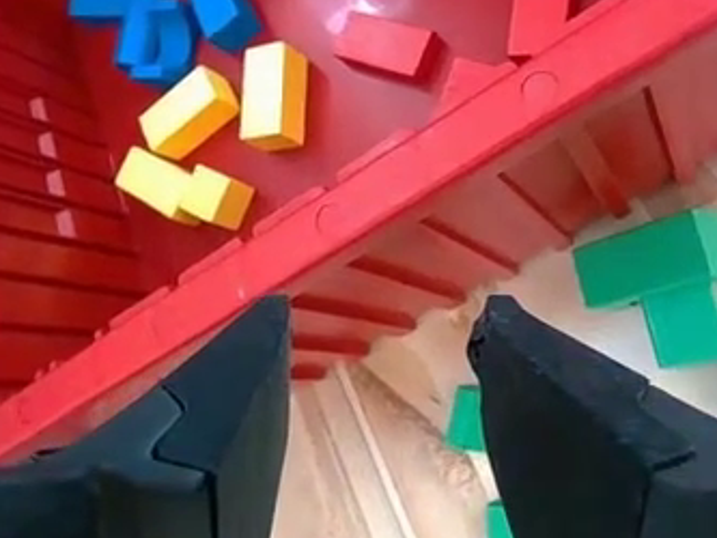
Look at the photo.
If this picture were rotated 90 degrees counterclockwise, which of the shorter red block at 384,44 or the small green block at 685,321 would be further left?
The shorter red block.
To decrease the gap between the small green block at 685,321 and the shorter red block at 384,44 by moving only the small green block at 685,321, do I sweep it right or left in the image?
Left.
After an up-down flip of the picture, where would the shorter red block at 384,44 sit relative to the small green block at 685,321: left or right?
Left.
